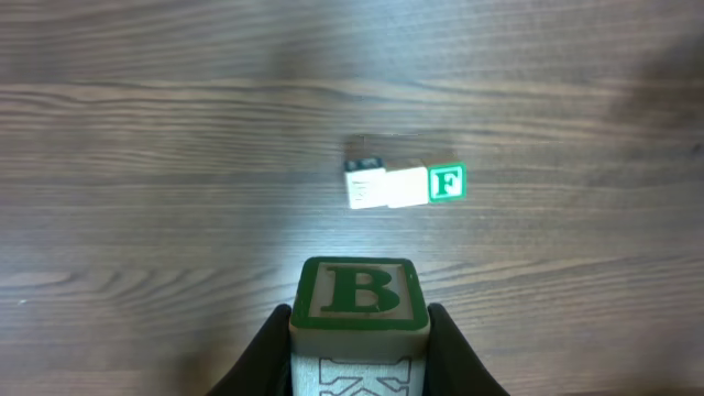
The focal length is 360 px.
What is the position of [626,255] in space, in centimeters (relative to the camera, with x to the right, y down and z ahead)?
(26.6, 5.5, 34.4)

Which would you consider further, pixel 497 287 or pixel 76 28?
pixel 497 287

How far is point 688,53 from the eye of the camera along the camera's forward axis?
274 mm

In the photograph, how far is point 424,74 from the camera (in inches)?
10.64

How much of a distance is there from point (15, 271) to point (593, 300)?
0.551 metres

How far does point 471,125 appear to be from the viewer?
28.7 centimetres

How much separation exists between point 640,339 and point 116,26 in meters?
0.570

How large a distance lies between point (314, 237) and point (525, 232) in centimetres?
19.3

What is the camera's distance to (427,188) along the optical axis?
27.4cm

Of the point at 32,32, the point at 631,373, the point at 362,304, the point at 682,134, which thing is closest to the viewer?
the point at 362,304

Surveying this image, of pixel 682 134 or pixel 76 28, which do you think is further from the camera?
pixel 682 134

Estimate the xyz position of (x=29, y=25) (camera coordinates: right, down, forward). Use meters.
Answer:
(-0.223, -0.119, 0.244)

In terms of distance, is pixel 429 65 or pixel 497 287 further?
pixel 497 287

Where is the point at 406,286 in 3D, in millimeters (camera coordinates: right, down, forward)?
(14, 22, 91)

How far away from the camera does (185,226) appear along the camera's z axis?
1.009 feet

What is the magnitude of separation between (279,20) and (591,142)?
26.8 cm

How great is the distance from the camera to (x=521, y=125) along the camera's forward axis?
289 millimetres

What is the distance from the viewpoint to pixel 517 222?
1.061 ft

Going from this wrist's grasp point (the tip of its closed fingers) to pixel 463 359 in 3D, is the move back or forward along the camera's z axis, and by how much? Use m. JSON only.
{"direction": "back", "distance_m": 0.029}

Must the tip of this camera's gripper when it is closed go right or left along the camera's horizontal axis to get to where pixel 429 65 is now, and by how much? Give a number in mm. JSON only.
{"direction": "right", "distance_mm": 58}

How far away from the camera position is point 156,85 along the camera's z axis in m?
0.263

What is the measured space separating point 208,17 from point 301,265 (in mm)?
212

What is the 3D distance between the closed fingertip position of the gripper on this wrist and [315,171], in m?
0.210

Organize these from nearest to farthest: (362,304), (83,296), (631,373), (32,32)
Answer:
(362,304)
(32,32)
(83,296)
(631,373)

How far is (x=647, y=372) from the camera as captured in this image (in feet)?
1.334

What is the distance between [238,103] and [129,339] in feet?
0.864

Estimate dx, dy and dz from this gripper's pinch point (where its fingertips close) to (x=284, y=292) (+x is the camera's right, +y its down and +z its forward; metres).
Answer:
(-0.064, 0.055, 0.244)
